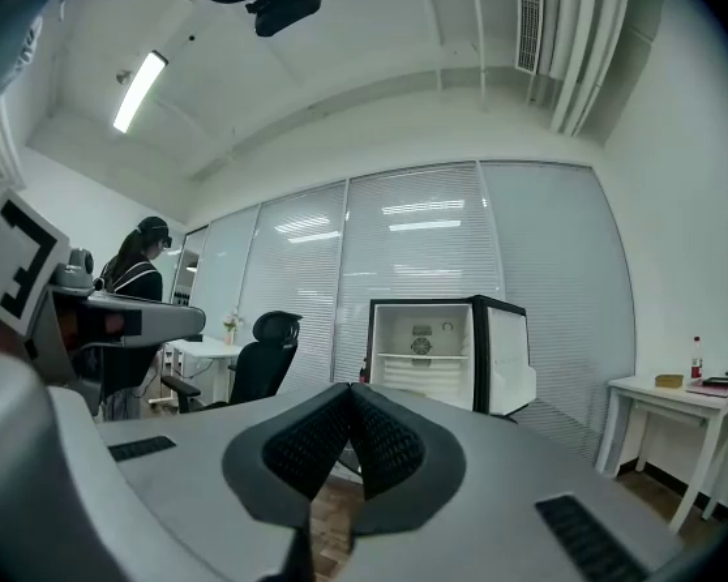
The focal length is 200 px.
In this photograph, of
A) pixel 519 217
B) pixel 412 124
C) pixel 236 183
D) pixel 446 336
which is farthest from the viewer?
pixel 236 183

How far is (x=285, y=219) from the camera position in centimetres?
181.6

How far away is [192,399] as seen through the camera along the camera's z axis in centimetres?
171.3

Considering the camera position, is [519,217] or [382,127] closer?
[519,217]

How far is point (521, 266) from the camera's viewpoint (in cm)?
106.8

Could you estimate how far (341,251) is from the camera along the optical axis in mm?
1515

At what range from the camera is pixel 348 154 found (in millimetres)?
1708

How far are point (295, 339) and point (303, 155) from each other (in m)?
2.061

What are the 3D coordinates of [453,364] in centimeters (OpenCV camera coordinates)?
(41.3, 33.8, 84.6)

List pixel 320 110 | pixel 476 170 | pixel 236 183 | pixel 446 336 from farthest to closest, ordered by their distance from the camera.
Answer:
pixel 236 183 → pixel 320 110 → pixel 476 170 → pixel 446 336

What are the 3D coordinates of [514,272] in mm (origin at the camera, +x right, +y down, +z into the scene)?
(938, -116, 1078)

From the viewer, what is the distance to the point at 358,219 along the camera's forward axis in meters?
1.529

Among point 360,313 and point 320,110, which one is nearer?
point 360,313

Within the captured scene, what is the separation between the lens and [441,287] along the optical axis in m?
1.220

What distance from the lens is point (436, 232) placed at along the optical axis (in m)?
1.300

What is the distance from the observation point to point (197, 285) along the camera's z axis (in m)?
2.184

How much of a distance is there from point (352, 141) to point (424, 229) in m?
1.272

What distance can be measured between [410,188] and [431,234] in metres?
0.435

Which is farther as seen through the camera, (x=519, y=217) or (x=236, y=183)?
(x=236, y=183)

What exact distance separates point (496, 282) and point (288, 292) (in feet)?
5.051

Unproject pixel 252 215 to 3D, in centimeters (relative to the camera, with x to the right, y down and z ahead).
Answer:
(-129.0, -88.1, 202.0)

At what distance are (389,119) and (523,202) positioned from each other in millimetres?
1507

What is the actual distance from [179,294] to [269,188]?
231.6 cm
